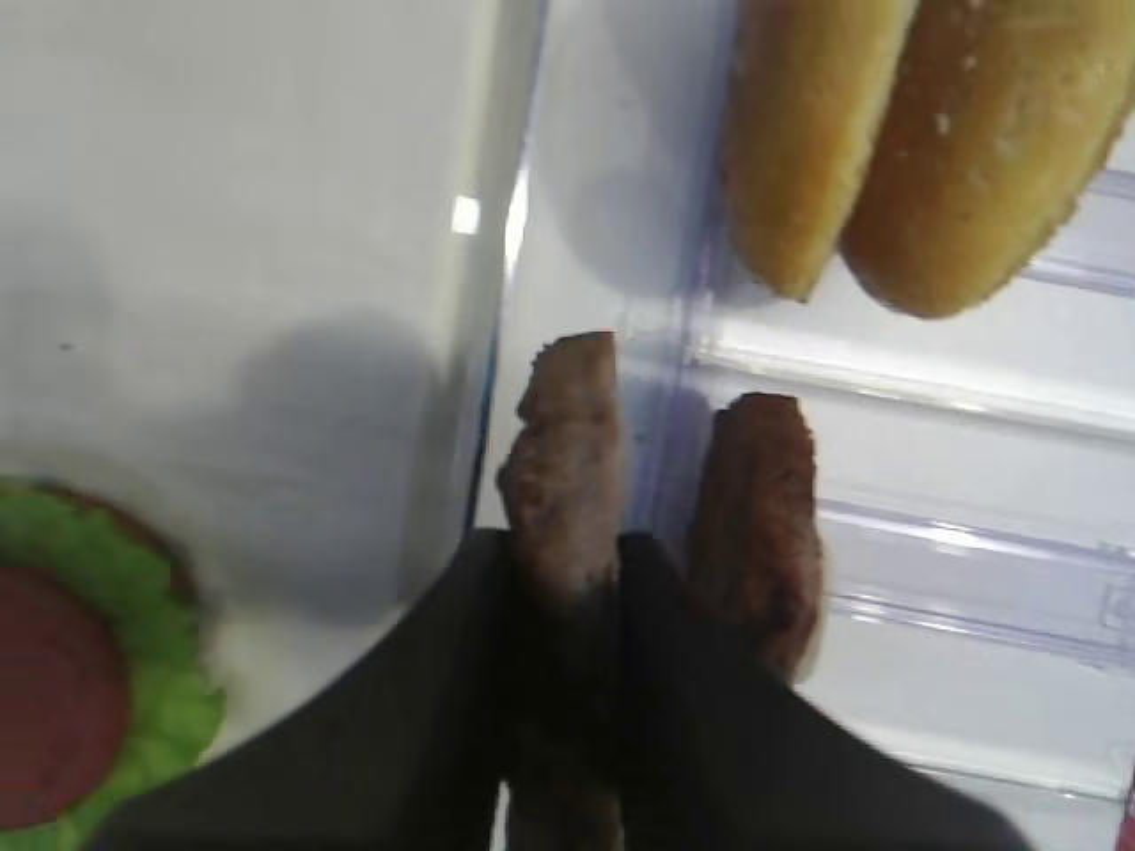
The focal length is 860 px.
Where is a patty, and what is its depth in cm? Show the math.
Location: (64, 681)
Edge pixels: (65, 591), (65, 809)
Size in the image = 809 - 591 = 218 px
Actual size ≈ 6.3 cm
Distance = focal length × actual size / size in the image = 860 × 6.3 / 218 = 24.9 cm
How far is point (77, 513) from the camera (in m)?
0.242
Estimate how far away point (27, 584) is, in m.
0.235
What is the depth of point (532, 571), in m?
0.107
